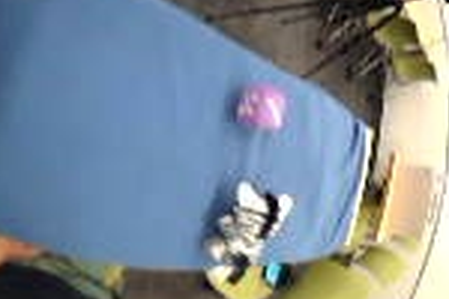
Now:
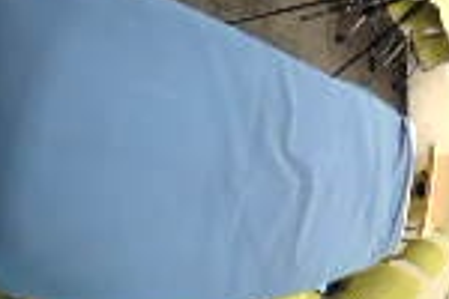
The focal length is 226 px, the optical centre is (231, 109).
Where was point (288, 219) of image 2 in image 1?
hidden
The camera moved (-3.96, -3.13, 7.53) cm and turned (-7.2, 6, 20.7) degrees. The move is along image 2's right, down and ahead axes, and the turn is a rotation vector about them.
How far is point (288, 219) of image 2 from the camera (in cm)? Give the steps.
In image 1: hidden, so can't triangulate
Depth by eye ≈ 34.9 cm
